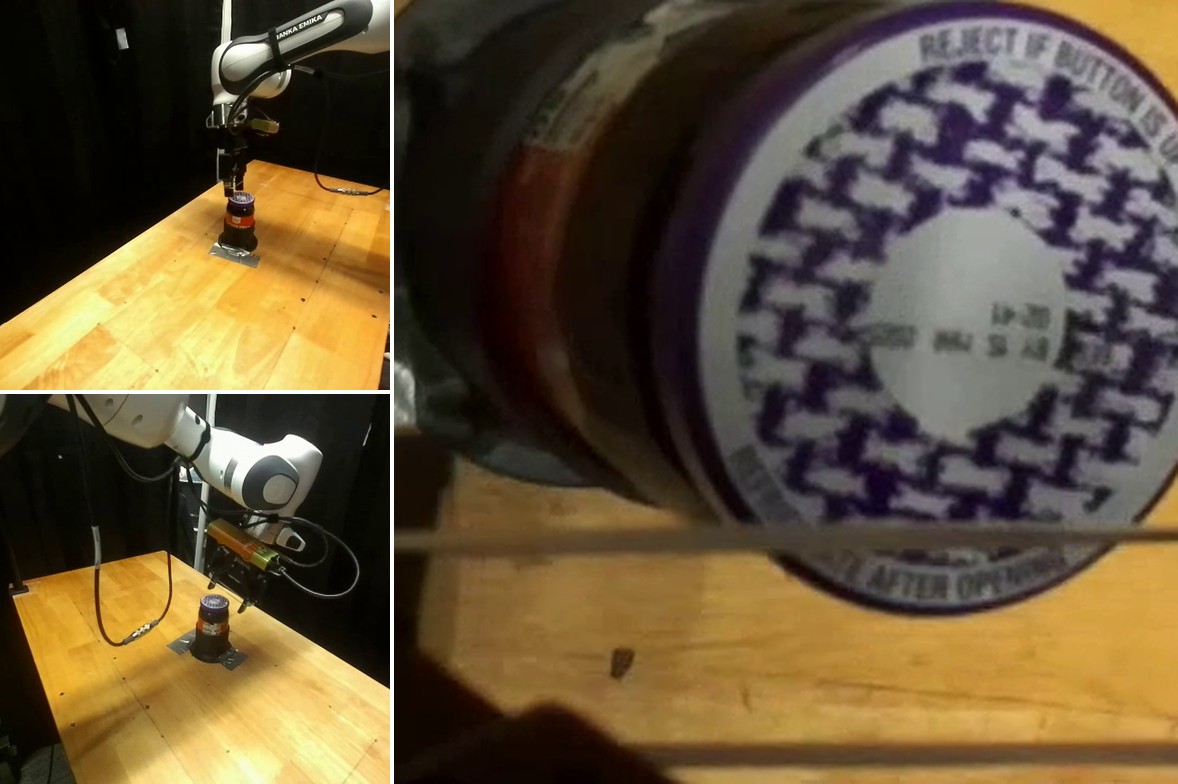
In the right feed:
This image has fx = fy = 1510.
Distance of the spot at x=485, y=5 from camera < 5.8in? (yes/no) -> no
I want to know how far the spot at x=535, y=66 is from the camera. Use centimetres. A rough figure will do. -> Estimated at 23cm.
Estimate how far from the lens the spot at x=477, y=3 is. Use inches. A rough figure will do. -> Close to 10in.
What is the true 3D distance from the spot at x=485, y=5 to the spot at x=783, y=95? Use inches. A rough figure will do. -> Roughly 4in.
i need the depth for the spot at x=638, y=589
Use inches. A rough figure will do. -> It's roughly 12in from the lens.
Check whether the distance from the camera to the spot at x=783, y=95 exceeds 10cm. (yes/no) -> yes
